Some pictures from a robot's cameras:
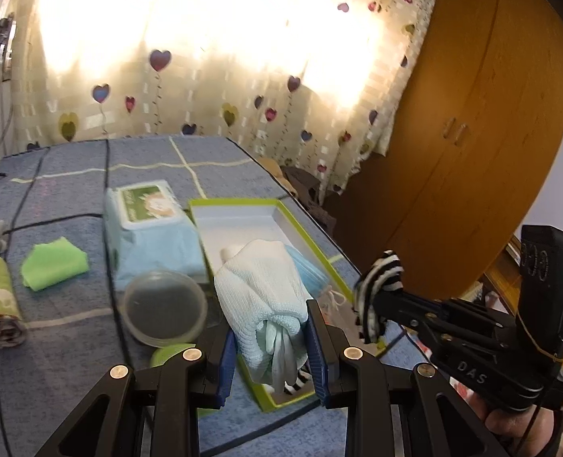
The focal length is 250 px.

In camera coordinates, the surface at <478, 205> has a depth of 681mm.
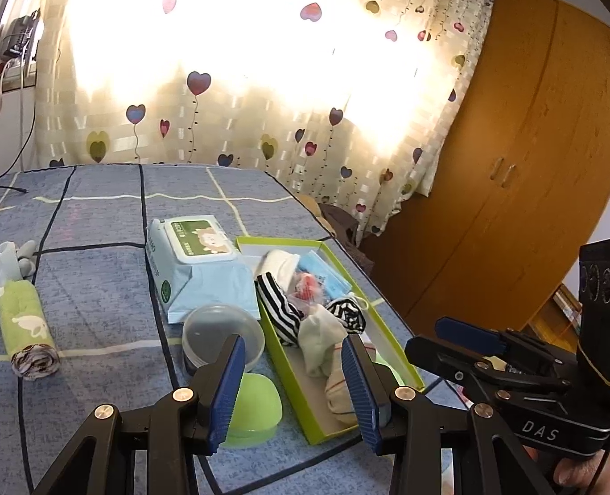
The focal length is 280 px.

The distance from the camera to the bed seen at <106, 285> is 256mm.
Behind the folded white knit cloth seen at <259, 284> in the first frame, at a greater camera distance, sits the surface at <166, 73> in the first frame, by 411mm.
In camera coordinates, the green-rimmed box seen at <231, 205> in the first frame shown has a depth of 363mm.
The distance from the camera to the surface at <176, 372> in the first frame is 63mm.
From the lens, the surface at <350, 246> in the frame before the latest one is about 1174mm away.
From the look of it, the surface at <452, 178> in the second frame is 943mm from the camera.
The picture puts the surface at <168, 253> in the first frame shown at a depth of 217mm.
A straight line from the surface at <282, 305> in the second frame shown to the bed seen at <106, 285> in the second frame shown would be 211mm long.
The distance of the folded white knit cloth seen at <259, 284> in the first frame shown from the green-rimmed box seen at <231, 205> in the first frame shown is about 277mm.
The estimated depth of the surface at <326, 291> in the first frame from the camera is 303mm.
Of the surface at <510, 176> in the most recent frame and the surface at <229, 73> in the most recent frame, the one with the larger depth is the surface at <510, 176> in the most recent frame.
